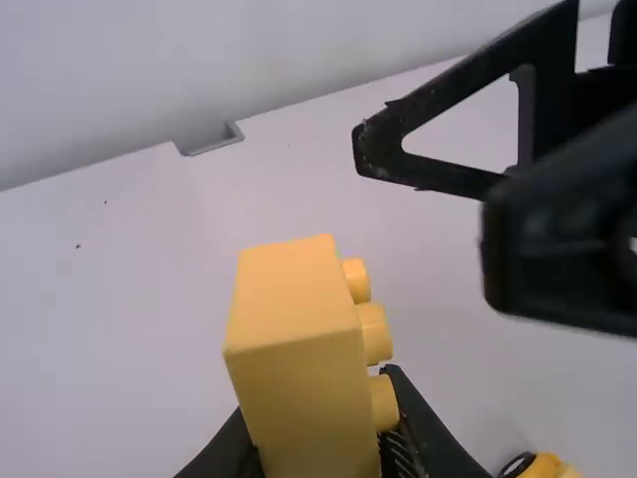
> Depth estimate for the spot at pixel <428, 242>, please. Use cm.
Close to 35.1cm.
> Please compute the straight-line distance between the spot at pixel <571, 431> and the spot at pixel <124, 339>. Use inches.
Close to 12.2in.
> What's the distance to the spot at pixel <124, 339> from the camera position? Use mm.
It's roughly 276mm from the lens.
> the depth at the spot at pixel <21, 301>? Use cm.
Approximately 28.7cm.
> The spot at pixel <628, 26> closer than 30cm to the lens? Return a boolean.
true
